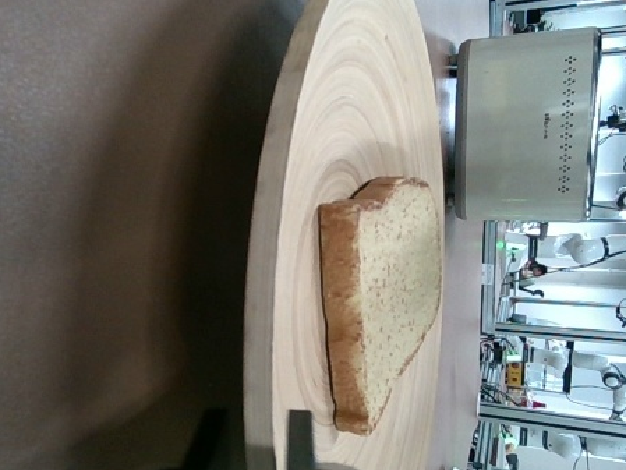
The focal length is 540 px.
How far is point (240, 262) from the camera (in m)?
0.210
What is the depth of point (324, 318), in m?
0.258
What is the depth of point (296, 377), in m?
0.224
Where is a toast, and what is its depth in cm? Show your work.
Pixel: (384, 293)
Edge pixels: (377, 177), (386, 404)
Span in pixels = sqrt((386 - 377)**2 + (404 - 177)**2) = 227 px
True span ~ 12.4 cm
Depth = focal length * true span / span in pixels = 540 * 12.4 / 227 = 29.5 cm
